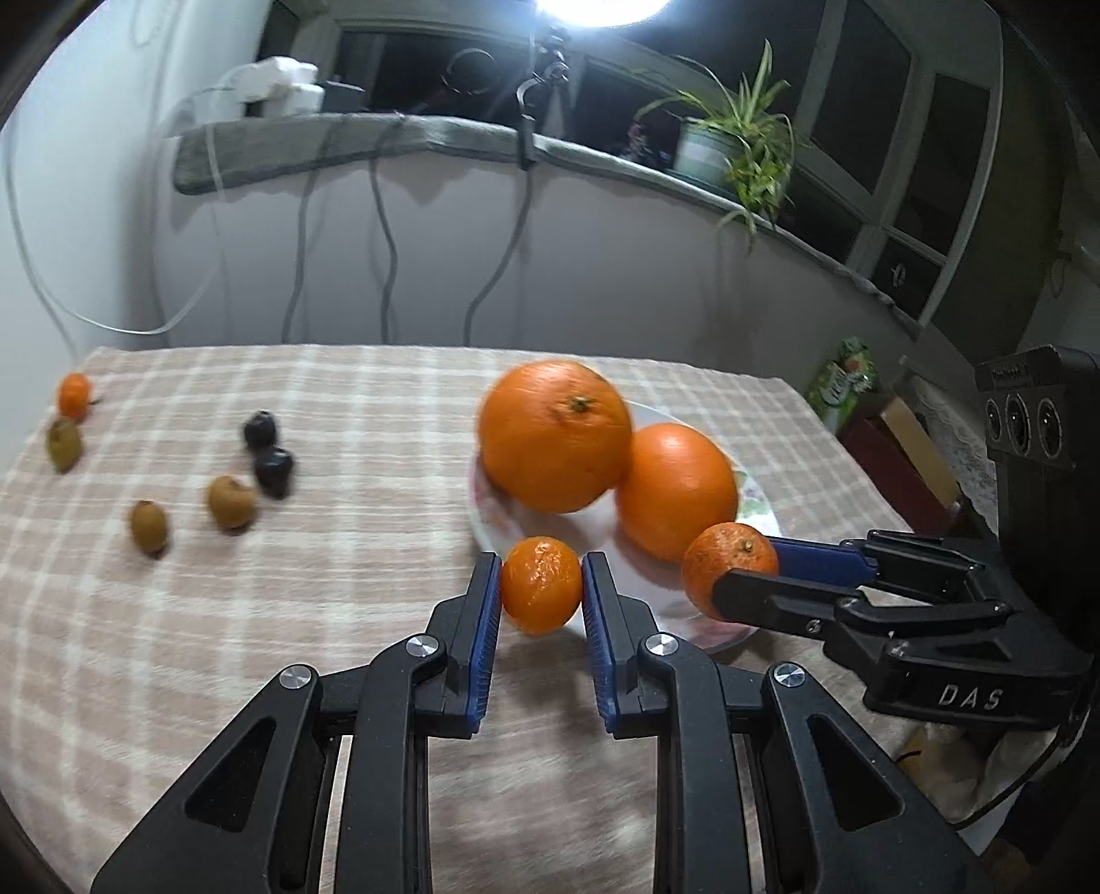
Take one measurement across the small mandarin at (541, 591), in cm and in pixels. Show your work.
Actual span ≈ 2.9 cm
Opposite edges: (541, 536), (541, 635)
Span in the image = 635 − 536 = 99 px
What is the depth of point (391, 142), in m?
0.335
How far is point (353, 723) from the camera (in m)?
0.063
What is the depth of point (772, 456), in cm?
35.4
